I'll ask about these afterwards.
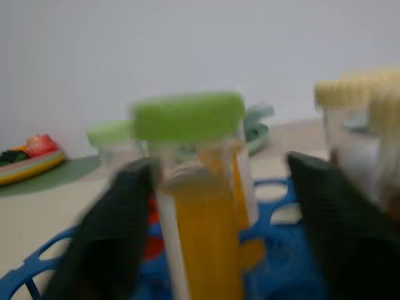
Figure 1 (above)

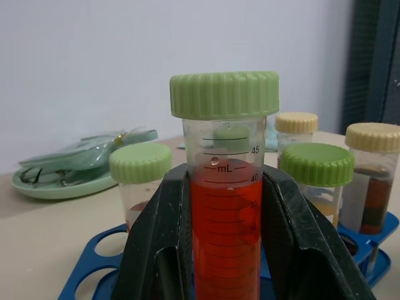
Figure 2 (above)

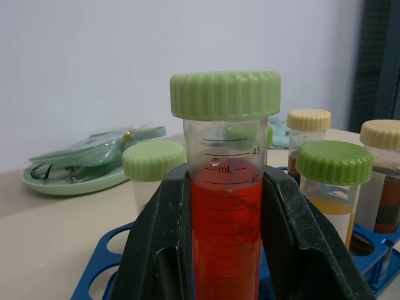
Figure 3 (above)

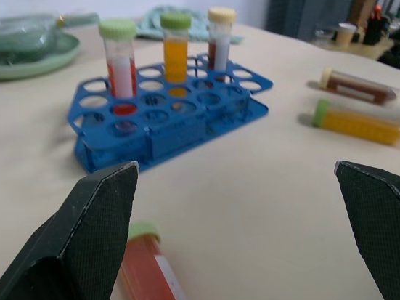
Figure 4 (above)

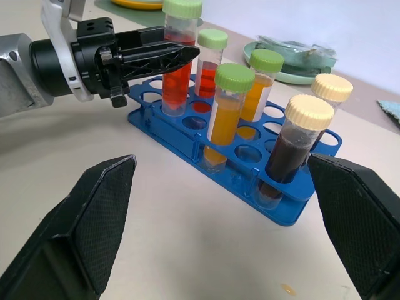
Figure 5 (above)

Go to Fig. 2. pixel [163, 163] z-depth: 14.1 centimeters
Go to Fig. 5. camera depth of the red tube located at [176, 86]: 26.8 centimeters
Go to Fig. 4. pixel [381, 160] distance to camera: 31.6 centimeters
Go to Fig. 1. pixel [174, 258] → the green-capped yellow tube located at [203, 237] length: 1.5 centimeters
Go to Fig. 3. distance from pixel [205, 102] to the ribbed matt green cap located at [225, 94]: 0.6 centimeters
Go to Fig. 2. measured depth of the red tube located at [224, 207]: 7.9 centimeters
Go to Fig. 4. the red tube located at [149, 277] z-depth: 17.8 centimeters
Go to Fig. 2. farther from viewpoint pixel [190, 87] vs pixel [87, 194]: Pixel [87, 194]
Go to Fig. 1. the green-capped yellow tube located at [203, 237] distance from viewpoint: 8.5 centimeters
